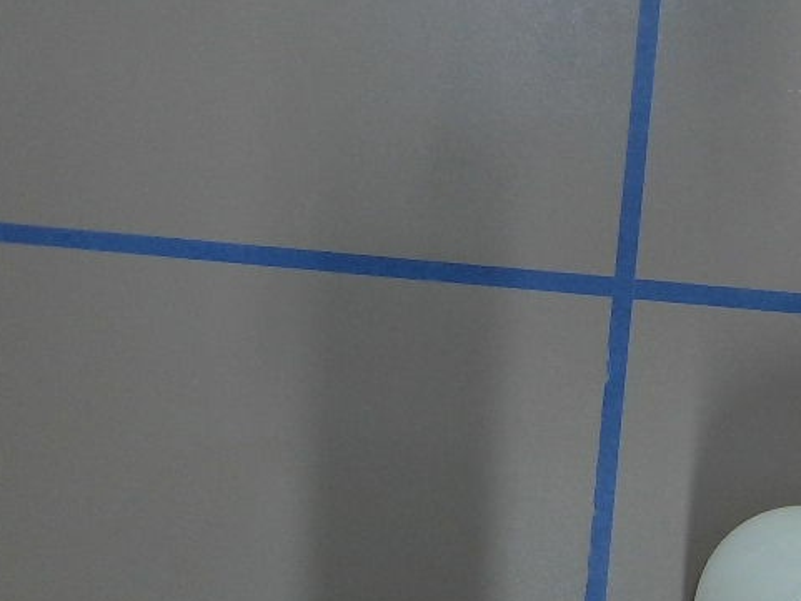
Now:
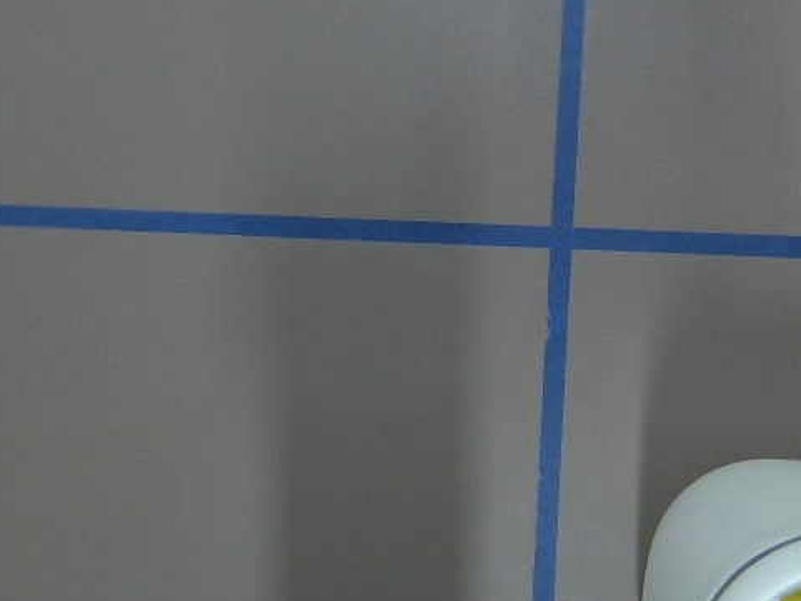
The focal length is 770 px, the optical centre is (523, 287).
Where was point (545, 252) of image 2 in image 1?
[607, 300]
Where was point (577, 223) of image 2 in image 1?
[638, 275]
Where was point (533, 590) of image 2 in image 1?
out of view
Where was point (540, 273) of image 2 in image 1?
[601, 320]
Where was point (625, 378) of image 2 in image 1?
[678, 423]
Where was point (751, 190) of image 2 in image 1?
out of view
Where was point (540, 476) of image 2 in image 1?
[594, 512]
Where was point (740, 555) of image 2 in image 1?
[799, 593]
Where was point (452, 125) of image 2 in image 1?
[525, 180]
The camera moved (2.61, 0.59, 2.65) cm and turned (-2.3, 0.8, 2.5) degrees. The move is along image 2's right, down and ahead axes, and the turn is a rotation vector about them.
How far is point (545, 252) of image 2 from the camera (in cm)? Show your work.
Same point in image 1: (607, 300)
Lens distortion: small
Without the rotation = (607, 300) rotated by (2.3, -0.8, -2.5) degrees = (596, 266)
Shift in x = 596 - 545 = 51 px
Pixels from centre = 596 - 523 = 73 px
Depth = (focal length * move right - pixels from centre * move ahead) / shift = (770 * 2.61 - 73 * 2.65) / 51 = (2009.7 - 193.45) / 51 = 1816.25 / 51 = 35.6 cm
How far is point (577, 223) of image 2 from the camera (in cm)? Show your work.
Same point in image 1: (638, 275)
Lens distortion: small
Without the rotation = (638, 275) rotated by (2.3, -0.8, -2.5) degrees = (626, 239)
Shift in x = 626 - 577 = 49 px
Pixels from centre = 626 - 523 = 103 px
Depth = (focal length * move right - pixels from centre * move ahead) / shift = (770 * 2.61 - 103 * 2.65) / 49 = (2009.7 - 272.95) / 49 = 1736.75 / 49 = 35.4 cm
